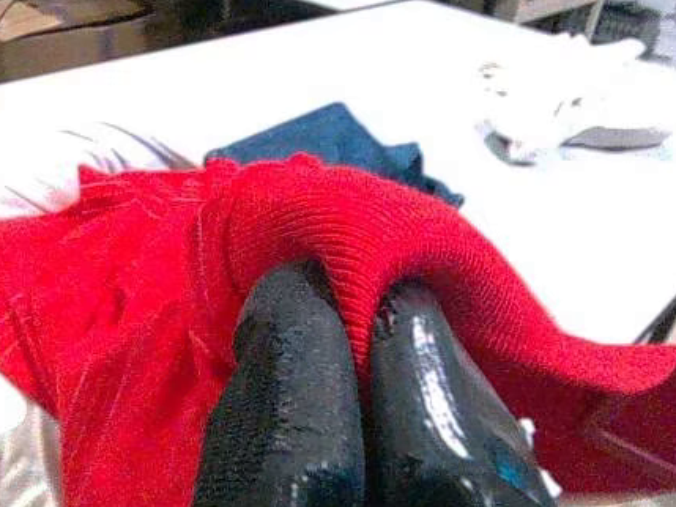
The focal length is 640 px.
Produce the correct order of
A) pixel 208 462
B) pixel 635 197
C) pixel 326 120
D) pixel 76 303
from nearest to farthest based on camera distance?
pixel 208 462 < pixel 76 303 < pixel 326 120 < pixel 635 197

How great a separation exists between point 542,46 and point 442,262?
0.99 m

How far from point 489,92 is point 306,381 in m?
0.84

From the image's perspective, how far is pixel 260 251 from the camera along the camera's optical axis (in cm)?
9.7

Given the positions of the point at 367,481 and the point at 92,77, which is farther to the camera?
the point at 92,77

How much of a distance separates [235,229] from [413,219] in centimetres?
3.8

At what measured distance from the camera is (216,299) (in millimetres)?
124

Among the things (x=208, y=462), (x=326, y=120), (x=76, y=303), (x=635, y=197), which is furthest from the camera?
(x=635, y=197)

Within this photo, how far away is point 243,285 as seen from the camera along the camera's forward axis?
107 mm

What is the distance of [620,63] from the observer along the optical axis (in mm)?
950

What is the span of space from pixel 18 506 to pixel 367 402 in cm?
27.7

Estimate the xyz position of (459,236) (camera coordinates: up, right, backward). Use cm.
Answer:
(0.2, 1.6, -8.4)

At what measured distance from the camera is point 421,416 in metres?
0.06

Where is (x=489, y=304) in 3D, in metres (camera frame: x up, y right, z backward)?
(-0.007, 0.021, -0.092)

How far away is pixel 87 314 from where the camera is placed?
0.30 meters

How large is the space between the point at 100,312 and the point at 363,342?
0.25 metres

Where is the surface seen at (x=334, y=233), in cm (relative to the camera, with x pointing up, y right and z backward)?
(0.2, 0.0, -7.9)

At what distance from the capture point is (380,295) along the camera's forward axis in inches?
2.96

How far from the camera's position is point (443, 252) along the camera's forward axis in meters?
0.08

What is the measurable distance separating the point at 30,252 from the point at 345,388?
1.087ft

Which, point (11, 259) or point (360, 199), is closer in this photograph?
point (360, 199)

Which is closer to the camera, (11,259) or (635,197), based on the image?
(11,259)

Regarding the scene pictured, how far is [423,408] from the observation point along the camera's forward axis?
6.2 cm
